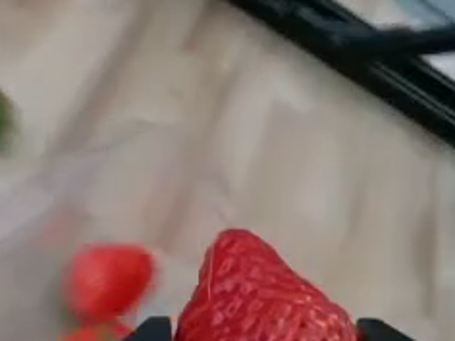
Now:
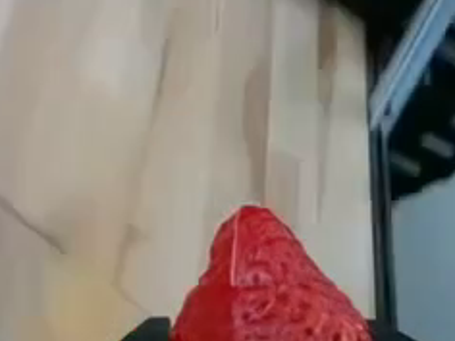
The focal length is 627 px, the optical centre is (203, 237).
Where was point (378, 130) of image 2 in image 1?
out of view
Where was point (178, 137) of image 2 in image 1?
[365, 260]
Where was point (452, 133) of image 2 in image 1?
out of view
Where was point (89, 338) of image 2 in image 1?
out of view
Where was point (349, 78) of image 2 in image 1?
out of view
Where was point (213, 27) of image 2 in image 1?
[392, 181]
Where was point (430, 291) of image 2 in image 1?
out of view
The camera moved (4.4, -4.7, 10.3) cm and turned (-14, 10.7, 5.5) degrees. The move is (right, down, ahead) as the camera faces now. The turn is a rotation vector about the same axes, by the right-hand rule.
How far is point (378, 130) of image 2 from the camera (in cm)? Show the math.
Same point in image 1: out of view, so can't triangulate
Depth by eye ≈ 49.7 cm
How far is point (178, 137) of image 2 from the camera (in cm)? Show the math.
Same point in image 1: (365, 260)
Lens distortion: small
Without the rotation = (365, 260) rotated by (14, -10.7, -5.5) degrees = (240, 96)
Shift in x = 240 - 178 = 62 px
Pixels from centre = 240 - 203 = 37 px
Depth = (focal length · move right - pixels from centre · move ahead) / shift = (627 · 4.4 - 37 · 10.3) / 62 = (2758.8 - 381.1) / 62 = 2377.7 / 62 = 38.3 cm
